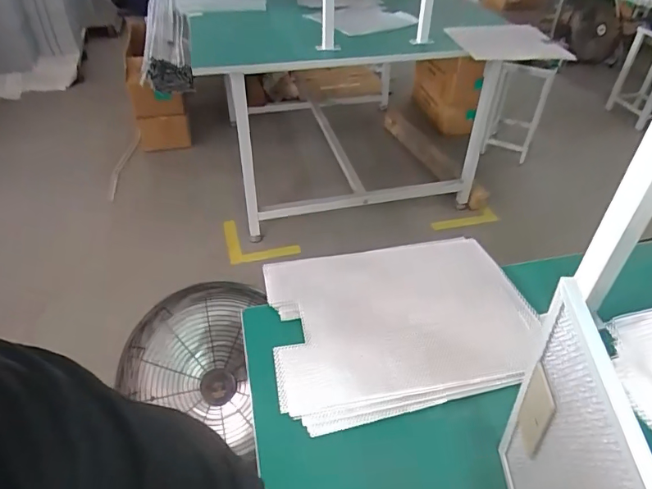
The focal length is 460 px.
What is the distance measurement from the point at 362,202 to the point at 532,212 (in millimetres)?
1075

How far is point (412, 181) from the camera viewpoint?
187.1 cm

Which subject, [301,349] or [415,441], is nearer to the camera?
[415,441]

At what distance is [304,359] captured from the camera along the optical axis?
56.0 centimetres

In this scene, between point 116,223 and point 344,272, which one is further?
point 116,223

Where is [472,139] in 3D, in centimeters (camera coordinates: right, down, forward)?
(62.2, -44.6, 194.1)

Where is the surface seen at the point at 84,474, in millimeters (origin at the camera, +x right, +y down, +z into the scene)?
(-123, 117, 239)

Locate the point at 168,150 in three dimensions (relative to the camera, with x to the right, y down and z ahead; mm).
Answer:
(-744, -444, 2167)

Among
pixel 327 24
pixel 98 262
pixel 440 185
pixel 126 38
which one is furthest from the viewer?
pixel 126 38

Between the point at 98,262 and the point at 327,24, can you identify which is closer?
the point at 327,24

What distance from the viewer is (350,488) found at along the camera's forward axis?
19.29 inches

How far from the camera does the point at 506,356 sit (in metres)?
0.569

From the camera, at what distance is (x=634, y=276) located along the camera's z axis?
2.261 feet

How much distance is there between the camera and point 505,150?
87.68 inches

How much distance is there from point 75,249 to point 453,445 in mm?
2012

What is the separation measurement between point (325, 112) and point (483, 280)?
78.97 inches

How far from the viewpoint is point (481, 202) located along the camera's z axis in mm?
1912

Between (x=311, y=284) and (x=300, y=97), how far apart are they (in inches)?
78.50

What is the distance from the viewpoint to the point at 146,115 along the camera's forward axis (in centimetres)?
229.5

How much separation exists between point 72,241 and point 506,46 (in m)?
1.929

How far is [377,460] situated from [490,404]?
5.68 inches

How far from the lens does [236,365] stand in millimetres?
1060

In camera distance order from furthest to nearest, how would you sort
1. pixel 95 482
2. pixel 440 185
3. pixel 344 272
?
pixel 440 185 → pixel 344 272 → pixel 95 482
